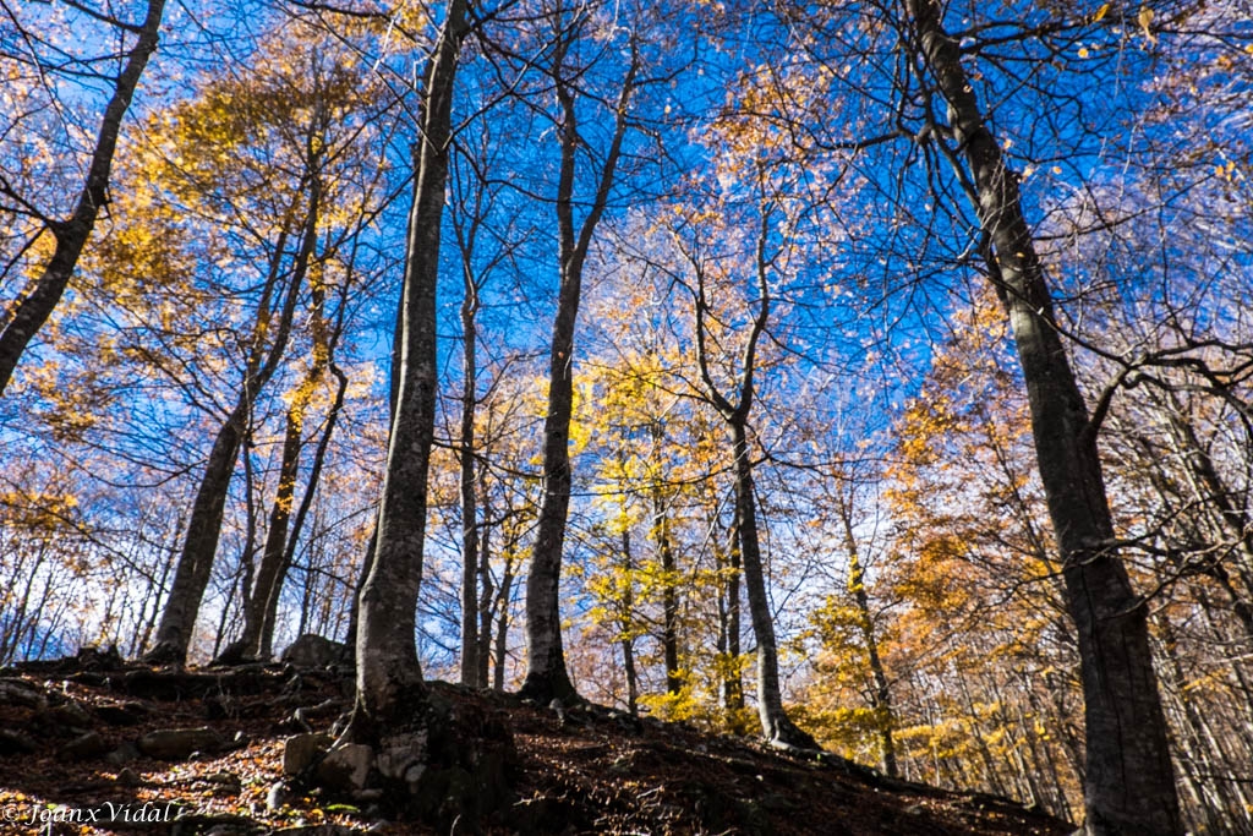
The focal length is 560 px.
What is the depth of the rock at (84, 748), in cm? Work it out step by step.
Endpoints: (58, 753), (109, 742)
Actual size ≈ 35.4 cm
Apparent size = √((109 − 58)² + (753 − 742)²) = 52 px
Depth = focal length × actual size ÷ apparent size = 560 × 35.4 ÷ 52 = 381.2 cm
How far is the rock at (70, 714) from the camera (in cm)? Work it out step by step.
Endpoints: (43, 710), (92, 719)
Actual size ≈ 37.9 cm
Apparent size = √((92 − 43)² + (719 − 710)²) = 50 px
Depth = focal length × actual size ÷ apparent size = 560 × 37.9 ÷ 50 = 424.5 cm
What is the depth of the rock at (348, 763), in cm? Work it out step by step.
Endpoints: (318, 766), (372, 766)
Actual size ≈ 30.0 cm
Apparent size = 372 − 318 = 54 px
Depth = focal length × actual size ÷ apparent size = 560 × 30.0 ÷ 54 = 311.1 cm
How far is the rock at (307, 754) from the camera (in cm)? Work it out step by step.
Endpoints: (284, 775), (325, 734)
Actual size ≈ 33.9 cm
Apparent size = √((325 − 284)² + (775 − 734)²) = 58 px
Depth = focal length × actual size ÷ apparent size = 560 × 33.9 ÷ 58 = 327.3 cm
